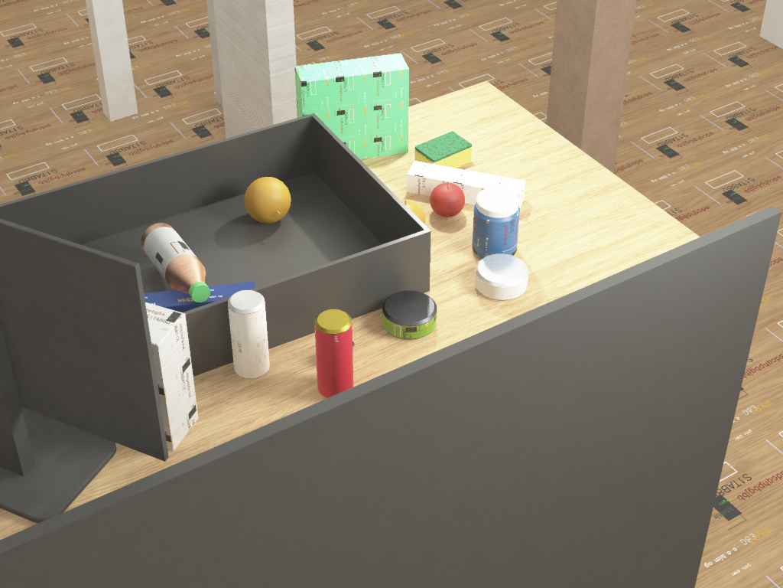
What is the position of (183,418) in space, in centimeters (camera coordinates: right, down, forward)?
(-29.2, 17.5, 184.8)

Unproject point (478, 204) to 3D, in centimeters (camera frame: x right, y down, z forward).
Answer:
(14.1, -14.4, 213.1)

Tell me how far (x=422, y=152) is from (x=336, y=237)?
25.8 cm

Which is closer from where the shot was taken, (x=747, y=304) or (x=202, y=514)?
(x=202, y=514)

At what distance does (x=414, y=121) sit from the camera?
2.52m

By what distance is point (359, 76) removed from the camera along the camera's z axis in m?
2.31

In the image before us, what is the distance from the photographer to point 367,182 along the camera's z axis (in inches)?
86.04

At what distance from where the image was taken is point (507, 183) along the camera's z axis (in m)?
2.29

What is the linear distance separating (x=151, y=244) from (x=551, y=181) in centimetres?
73.2

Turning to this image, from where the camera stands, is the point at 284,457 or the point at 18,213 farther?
the point at 18,213

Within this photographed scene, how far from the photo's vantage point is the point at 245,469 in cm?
169.0

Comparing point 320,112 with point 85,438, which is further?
point 320,112

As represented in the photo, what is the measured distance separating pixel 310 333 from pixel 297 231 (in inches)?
10.41

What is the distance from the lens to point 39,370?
167.5cm

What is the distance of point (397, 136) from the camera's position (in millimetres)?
2407

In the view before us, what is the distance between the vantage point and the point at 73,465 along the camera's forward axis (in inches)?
71.22

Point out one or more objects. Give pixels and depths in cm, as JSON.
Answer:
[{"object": "can", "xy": [248, 334], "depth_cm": 189.9}, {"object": "sponge", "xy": [445, 151], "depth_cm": 236.8}]

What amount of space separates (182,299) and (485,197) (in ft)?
1.70
